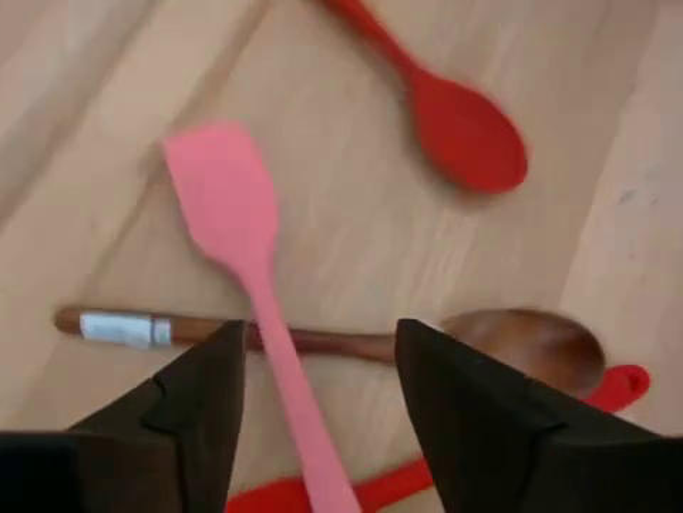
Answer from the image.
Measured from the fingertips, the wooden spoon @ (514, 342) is 122 mm away.
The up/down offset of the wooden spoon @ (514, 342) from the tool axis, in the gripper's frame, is 43 mm down.
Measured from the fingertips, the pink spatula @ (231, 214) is 99 mm away.
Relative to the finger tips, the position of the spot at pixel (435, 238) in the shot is higher.
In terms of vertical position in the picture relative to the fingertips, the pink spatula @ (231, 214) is further up.
